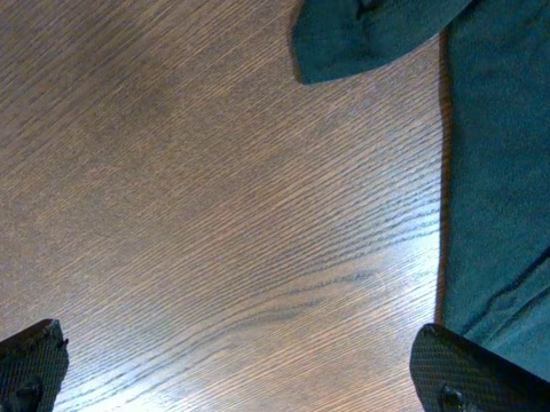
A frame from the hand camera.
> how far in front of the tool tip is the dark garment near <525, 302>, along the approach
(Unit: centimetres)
10.1 centimetres ahead.
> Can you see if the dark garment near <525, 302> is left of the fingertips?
No.
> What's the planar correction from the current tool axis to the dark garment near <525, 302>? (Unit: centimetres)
Move 16.7 centimetres to the right and 7.0 centimetres down.
